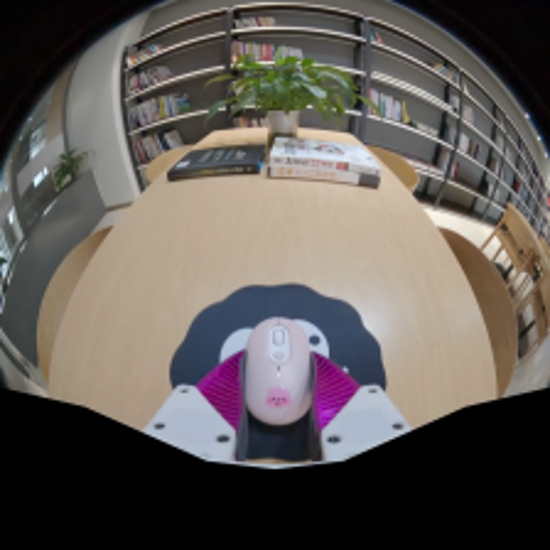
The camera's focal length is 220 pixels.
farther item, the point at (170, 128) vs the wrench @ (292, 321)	no wrench in this image
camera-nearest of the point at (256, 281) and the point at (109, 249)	the point at (256, 281)
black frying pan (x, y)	no black frying pan in this image
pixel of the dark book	(217, 165)
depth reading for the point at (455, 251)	40.4cm
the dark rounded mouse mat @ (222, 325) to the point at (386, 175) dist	59.7cm
